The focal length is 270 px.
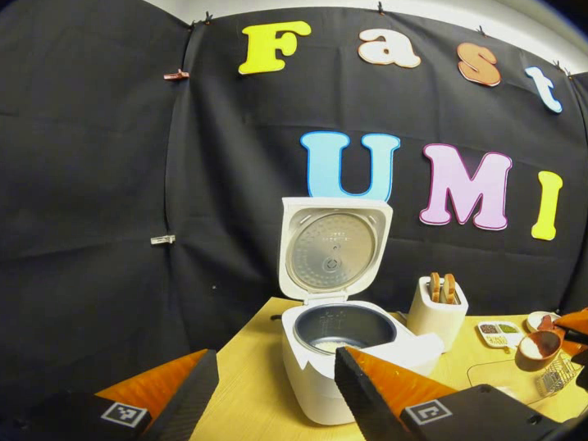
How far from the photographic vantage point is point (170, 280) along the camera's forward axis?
91.4 cm

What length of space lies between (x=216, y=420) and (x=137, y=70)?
3.848 ft

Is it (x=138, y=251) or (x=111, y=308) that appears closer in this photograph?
(x=111, y=308)

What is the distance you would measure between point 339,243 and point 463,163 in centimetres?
58.7

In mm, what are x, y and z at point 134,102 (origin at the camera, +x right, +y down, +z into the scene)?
(-536, -481, 701)

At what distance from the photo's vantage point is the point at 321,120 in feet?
2.761

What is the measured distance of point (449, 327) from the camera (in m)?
0.514

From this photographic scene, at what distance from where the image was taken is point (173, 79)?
2.810ft

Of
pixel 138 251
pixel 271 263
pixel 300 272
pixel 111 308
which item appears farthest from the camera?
pixel 271 263

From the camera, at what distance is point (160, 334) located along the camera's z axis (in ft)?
2.728

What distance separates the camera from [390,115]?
31.31 inches

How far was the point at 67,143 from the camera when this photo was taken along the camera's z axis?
1.617ft

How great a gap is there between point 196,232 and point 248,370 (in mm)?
625

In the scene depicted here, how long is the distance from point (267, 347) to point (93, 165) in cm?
76.7

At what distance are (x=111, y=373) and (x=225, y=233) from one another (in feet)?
2.424

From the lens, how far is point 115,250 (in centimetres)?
68.0

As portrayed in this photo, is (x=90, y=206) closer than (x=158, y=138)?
Yes

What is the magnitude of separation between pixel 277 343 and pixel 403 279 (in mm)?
498

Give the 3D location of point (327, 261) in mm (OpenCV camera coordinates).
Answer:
(73, 99, 555)

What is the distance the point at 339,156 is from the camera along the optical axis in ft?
2.778

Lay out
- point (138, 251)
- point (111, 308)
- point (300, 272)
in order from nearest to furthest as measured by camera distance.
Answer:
point (300, 272), point (111, 308), point (138, 251)

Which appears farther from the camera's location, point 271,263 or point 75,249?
point 271,263

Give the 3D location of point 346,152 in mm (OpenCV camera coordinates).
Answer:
(178, -257, 842)
